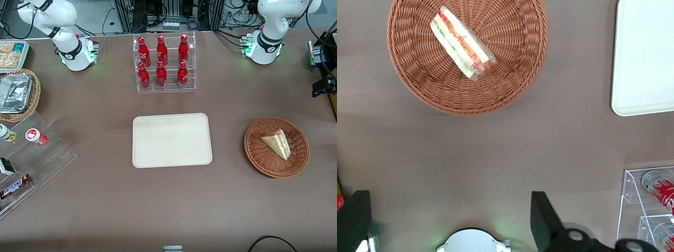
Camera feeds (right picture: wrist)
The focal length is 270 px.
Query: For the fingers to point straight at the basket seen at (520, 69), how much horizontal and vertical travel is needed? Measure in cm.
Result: 10.7 centimetres to the right, 6.5 centimetres up
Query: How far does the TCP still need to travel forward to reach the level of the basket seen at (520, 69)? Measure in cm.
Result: approximately 39.1 centimetres
